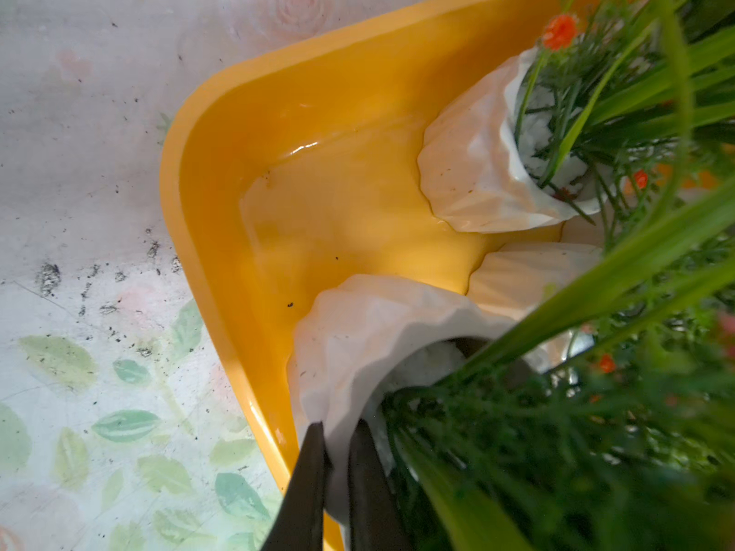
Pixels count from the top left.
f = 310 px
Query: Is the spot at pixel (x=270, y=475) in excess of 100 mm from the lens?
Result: Yes.
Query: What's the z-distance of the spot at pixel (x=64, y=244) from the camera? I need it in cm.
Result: It's about 16.4 cm away.
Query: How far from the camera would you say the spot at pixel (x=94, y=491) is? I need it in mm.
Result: Looks like 181 mm.
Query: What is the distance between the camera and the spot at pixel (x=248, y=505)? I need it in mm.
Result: Depth: 210 mm.
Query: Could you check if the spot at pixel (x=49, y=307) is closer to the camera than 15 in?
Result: Yes.
